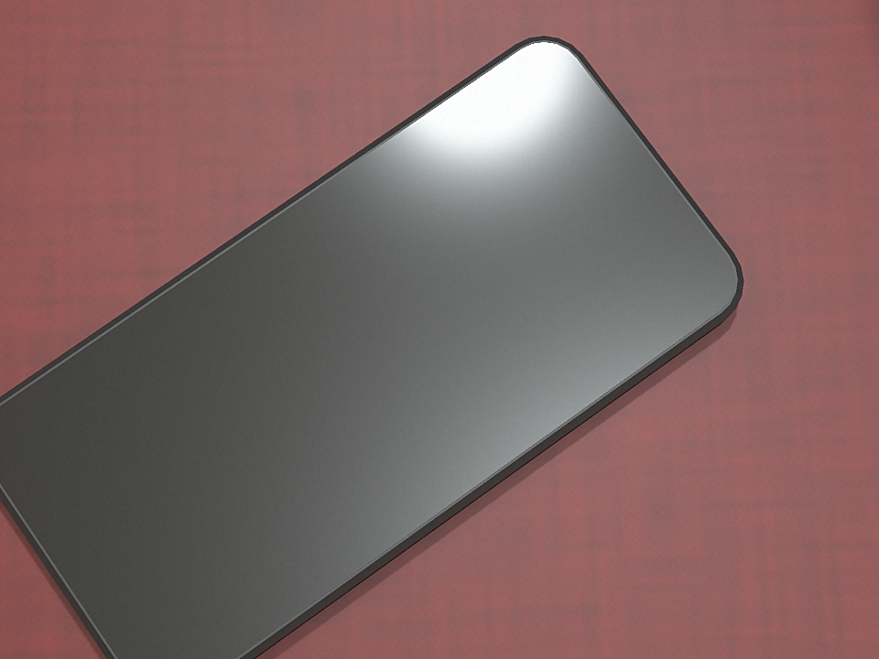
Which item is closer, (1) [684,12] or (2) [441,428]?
(2) [441,428]

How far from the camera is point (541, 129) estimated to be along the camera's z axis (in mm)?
349

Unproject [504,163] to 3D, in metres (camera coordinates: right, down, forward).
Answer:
(0.013, -0.034, 0.348)

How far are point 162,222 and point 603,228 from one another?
9.1 cm

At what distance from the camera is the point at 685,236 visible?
13.60 inches

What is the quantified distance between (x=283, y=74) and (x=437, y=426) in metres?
0.08

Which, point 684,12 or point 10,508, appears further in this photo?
point 684,12

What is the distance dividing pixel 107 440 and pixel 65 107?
0.237 ft

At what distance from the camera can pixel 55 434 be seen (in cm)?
33.7

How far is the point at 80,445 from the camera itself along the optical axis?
1.105ft

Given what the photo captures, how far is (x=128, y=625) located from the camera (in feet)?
1.08

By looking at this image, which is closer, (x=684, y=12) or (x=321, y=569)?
(x=321, y=569)

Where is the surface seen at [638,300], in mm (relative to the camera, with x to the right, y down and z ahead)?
(40, -6, 343)

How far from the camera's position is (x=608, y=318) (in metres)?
0.34

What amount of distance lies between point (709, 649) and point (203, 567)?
0.10 m

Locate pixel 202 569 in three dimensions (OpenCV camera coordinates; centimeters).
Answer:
(-4.6, 4.7, 33.3)

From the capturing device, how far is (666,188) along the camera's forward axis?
0.35m

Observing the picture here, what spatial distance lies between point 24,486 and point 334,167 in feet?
0.29

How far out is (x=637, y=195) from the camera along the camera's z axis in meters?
0.35

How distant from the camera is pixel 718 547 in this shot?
13.49 inches

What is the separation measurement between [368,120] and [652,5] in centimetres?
6.5
